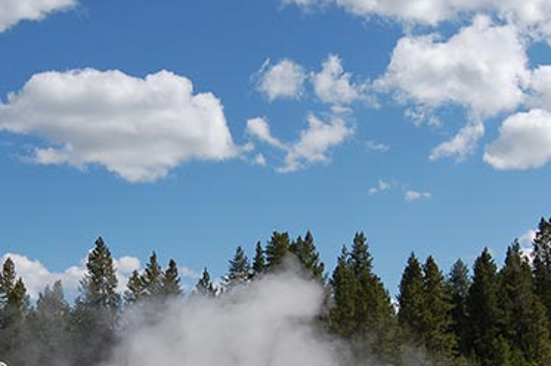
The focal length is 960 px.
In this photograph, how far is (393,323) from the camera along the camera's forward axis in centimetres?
4908

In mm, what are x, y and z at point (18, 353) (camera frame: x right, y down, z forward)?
(-13539, 9000, 50080)

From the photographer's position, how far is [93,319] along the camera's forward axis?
53.2 m

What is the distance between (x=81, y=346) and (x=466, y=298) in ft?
112

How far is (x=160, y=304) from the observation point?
1474 inches

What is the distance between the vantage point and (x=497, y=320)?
6351cm

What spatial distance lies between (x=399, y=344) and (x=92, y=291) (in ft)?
77.6

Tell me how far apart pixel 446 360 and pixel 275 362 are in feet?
59.3

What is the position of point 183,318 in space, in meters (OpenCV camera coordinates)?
(-3.23, 4.77, 33.63)

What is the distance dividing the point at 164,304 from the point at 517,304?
34143 millimetres

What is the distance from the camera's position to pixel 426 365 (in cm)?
4807

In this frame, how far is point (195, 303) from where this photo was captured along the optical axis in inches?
1359

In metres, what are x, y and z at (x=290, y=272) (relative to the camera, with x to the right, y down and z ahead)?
(0.87, 5.34, 56.97)

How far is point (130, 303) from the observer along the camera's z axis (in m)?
59.2

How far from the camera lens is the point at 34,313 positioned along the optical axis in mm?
57480

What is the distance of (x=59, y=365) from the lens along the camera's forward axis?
47.1 metres

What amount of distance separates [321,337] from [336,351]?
3.54 feet

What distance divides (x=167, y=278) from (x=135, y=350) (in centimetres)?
2639
